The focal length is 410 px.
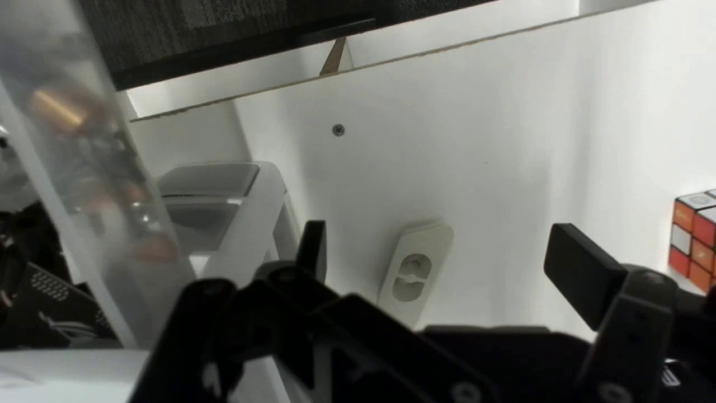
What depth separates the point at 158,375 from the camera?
8.0 centimetres

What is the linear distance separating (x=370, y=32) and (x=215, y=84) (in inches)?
8.41

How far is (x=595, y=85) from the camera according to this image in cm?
25.3

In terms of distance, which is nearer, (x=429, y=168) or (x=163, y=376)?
(x=163, y=376)

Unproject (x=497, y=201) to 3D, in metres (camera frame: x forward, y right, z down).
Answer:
(0.284, 0.096, -0.002)

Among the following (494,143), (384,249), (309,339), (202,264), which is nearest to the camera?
(309,339)

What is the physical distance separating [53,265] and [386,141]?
0.184 m

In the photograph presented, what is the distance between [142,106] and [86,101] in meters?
0.487

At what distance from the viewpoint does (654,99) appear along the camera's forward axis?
25.7cm

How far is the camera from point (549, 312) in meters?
0.326

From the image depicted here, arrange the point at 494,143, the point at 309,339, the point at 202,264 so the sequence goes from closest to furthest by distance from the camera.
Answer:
1. the point at 309,339
2. the point at 202,264
3. the point at 494,143

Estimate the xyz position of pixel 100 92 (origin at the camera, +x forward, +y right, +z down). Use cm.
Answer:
(13.3, -8.4, -3.6)

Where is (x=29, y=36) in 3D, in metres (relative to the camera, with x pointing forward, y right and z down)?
(0.108, -0.086, -0.044)

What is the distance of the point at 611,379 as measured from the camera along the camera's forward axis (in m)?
0.071

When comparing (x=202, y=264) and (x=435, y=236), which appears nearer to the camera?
(x=202, y=264)

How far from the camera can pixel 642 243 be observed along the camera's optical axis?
302 mm

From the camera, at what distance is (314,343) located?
9.6 cm

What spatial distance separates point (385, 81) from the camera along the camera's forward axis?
24.9 centimetres

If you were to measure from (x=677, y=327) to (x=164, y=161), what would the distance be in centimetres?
27.4

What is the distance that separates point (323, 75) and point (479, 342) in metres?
0.204

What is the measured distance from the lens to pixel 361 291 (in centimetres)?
31.6

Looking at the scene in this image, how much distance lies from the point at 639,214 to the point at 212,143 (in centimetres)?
29.8
